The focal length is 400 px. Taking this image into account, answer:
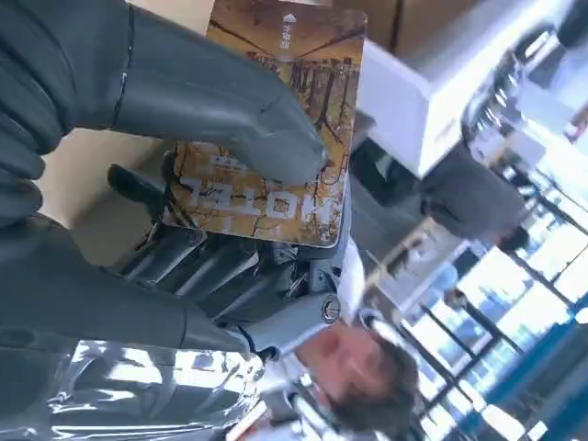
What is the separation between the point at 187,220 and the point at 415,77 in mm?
509

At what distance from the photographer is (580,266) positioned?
11.891ft

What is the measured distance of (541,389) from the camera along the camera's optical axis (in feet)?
11.436

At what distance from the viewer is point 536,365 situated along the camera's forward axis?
3.543 metres

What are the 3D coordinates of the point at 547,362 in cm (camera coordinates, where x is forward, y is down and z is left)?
(351.8, 130.9, -233.2)

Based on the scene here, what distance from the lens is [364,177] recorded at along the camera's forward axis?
2314 millimetres

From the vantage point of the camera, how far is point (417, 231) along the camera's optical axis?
2496 millimetres

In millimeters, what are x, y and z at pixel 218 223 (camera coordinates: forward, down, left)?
(116, 1, 22)

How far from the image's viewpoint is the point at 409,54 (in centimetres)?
57.9

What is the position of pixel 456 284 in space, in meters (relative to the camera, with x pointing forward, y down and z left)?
(3.931, 0.645, -1.639)

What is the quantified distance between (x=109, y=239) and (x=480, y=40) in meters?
0.561

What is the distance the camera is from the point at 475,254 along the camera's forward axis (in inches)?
154.73

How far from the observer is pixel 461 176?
1.935 m

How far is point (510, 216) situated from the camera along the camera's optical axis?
1877 mm
